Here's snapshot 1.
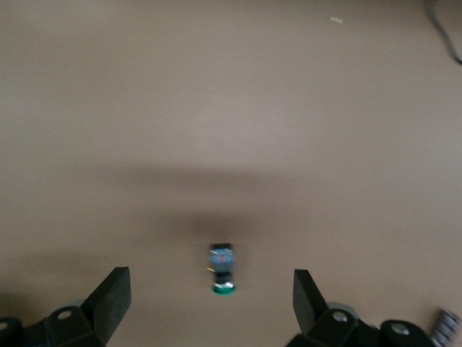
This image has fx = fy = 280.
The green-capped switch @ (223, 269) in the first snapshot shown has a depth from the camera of 45.0 cm.
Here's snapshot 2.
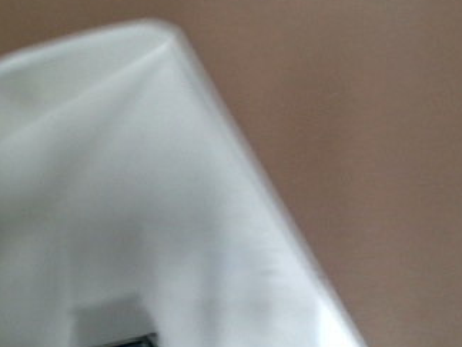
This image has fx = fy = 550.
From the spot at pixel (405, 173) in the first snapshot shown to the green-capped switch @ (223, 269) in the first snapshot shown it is 34.7 cm.
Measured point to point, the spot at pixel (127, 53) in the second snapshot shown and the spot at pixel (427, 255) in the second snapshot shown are 24.5 cm apart.
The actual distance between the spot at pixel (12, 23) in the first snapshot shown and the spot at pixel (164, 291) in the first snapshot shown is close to 49.0 cm.
